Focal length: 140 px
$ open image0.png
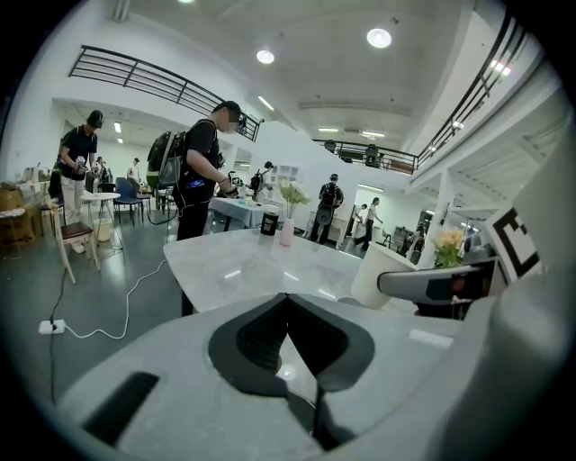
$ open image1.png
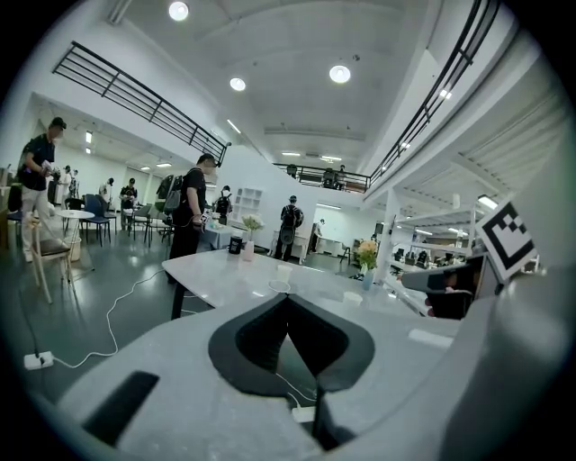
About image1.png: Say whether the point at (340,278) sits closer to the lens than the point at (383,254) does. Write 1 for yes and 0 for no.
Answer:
1
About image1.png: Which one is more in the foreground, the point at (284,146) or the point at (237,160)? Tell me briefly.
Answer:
The point at (237,160) is the nearer one.
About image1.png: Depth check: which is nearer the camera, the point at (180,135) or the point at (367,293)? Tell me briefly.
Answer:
Going with the point at (367,293).
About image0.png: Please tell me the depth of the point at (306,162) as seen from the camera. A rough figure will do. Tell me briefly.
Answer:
Around 3.9m.
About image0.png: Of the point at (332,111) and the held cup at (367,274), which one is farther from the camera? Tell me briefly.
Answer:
The point at (332,111) is deeper.
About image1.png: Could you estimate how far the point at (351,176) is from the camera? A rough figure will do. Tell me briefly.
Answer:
Looks like 5.6m.
